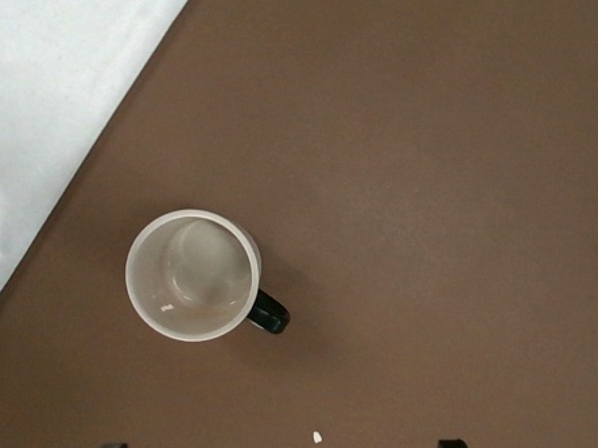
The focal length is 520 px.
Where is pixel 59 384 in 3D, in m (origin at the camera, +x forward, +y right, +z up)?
(0.455, -0.210, -0.141)

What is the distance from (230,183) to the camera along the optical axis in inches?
17.94

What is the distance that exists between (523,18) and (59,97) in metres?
0.403

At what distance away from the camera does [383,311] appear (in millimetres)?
454

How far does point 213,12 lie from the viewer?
17.94 inches

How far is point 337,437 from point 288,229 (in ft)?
0.629

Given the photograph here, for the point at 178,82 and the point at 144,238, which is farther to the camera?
the point at 178,82

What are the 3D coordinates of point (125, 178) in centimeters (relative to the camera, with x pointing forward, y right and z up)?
(45.6, -14.8, 3.9)

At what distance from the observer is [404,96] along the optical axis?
45.5 cm

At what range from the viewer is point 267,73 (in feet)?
1.494

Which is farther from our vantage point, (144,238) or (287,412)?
(287,412)

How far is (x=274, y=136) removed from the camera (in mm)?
455

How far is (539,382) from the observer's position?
45.3cm

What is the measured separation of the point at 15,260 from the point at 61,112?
13.3 cm

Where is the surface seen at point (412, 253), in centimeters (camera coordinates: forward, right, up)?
(45.4, 10.0, -2.6)

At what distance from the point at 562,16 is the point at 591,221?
0.181 m

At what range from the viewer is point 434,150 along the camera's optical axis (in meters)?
0.455

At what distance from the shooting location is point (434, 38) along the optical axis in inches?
17.91

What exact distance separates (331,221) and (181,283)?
14.2 cm

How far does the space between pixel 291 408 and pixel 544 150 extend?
0.320 metres

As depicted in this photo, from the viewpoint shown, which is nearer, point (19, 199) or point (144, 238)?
point (144, 238)
